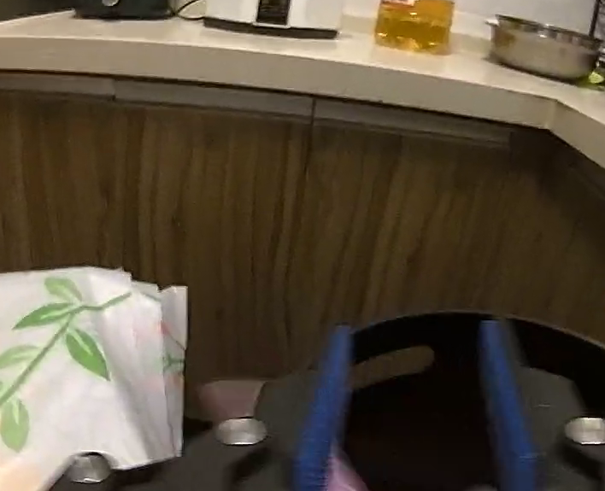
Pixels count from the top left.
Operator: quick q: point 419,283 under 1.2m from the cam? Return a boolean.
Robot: True
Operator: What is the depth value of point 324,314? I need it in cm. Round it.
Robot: 85cm.
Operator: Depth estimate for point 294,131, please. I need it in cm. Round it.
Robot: 71cm.
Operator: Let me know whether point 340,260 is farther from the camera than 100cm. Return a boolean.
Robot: False
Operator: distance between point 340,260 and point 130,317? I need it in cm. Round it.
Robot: 44cm.
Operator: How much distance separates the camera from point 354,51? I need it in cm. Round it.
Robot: 76cm.
